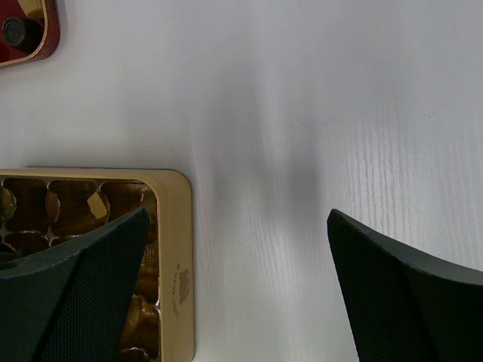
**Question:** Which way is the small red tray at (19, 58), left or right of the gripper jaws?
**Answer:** left

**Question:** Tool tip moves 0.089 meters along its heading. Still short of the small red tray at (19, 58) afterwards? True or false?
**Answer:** true

